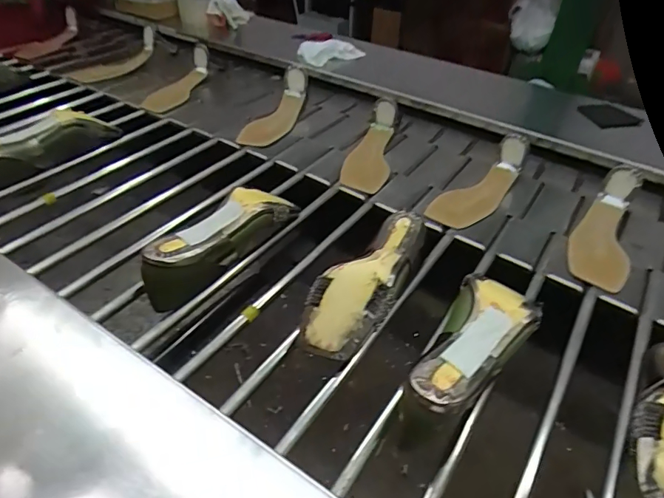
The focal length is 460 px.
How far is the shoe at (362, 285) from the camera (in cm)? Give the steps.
Opposite edges: (418, 216), (306, 351)
Actual span across the view ≈ 20.5 cm
Span in the image = √((418 - 306)² + (351 - 216)²) = 175 px
Distance = focal length × actual span / span in the image = 460 × 20.5 / 175 = 53.9 cm
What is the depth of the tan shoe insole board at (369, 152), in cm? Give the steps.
Opposite edges: (395, 102), (348, 188)
Actual span across the view ≈ 17.0 cm
Span in the image = √((395 - 348)² + (188 - 102)²) = 98 px
Distance = focal length × actual span / span in the image = 460 × 17.0 / 98 = 79.8 cm
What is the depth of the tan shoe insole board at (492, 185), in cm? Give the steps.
Opposite edges: (435, 222), (528, 140)
Actual span across the view ≈ 19.5 cm
Span in the image = √((528 - 435)² + (222 - 140)²) = 124 px
Distance = focal length × actual span / span in the image = 460 × 19.5 / 124 = 72.3 cm
